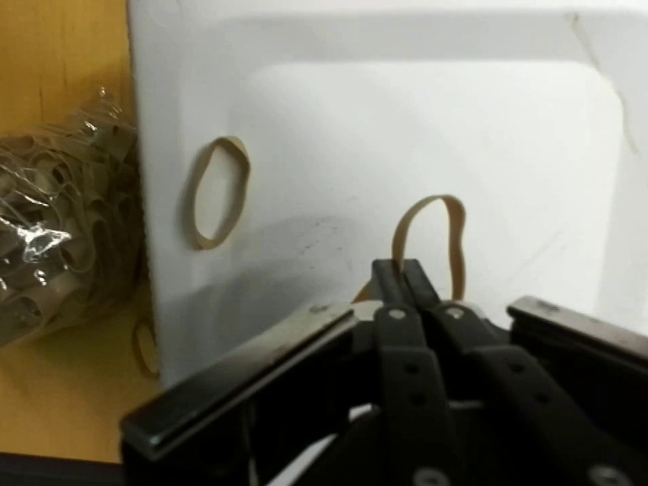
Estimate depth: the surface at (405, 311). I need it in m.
0.127 meters or so.
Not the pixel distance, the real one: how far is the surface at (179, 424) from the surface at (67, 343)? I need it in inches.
Straight line: 16.2 inches.
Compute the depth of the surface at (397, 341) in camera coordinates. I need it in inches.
I'd say 4.3 inches.
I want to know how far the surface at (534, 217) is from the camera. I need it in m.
About 0.243 meters from the camera.
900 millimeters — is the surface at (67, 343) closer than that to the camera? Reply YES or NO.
YES
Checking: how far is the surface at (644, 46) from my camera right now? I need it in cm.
The surface at (644, 46) sits about 21.9 centimeters away.
